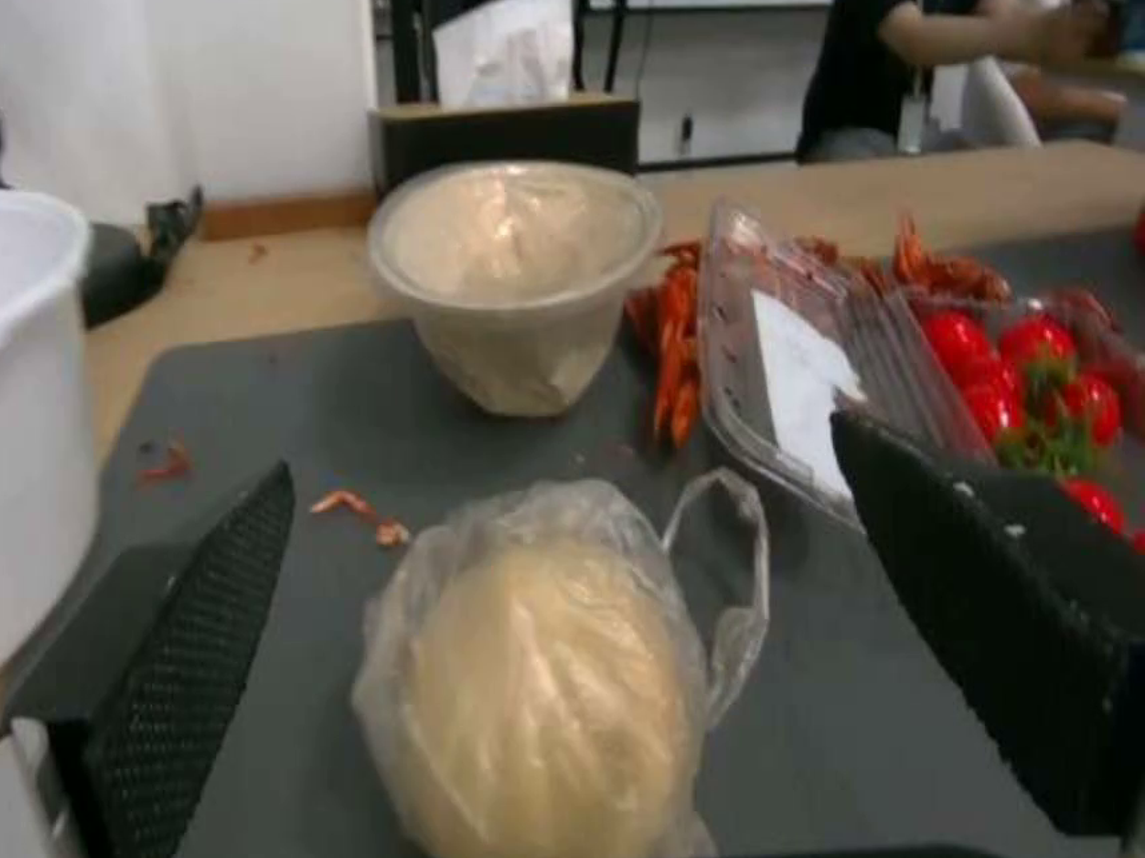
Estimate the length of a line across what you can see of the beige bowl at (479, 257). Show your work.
Real size ≈ 13.6 cm
Edges: (379, 211), (619, 322)
Size in the image = √((619 − 379)² + (322 − 211)²) = 264 px
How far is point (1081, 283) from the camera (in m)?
0.436
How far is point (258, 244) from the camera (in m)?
0.555
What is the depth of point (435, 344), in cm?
29.3
